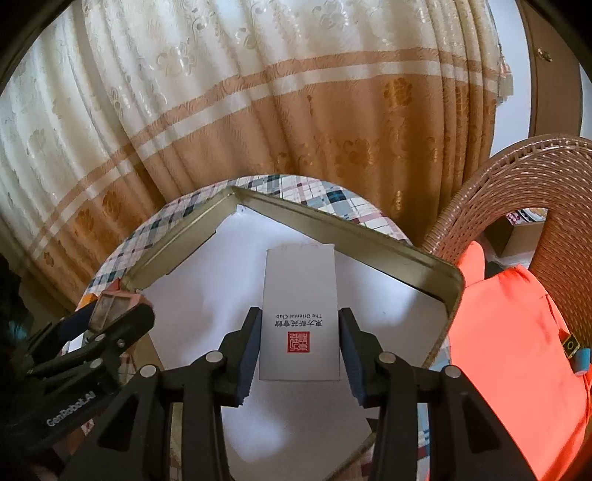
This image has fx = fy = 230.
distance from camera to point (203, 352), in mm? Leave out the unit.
176
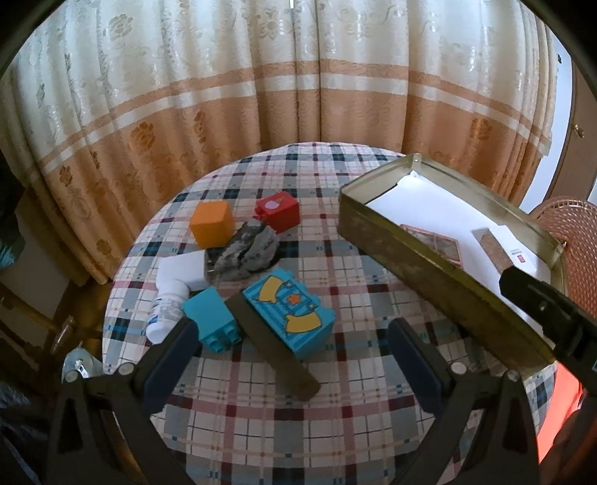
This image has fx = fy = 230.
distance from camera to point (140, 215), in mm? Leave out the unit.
635
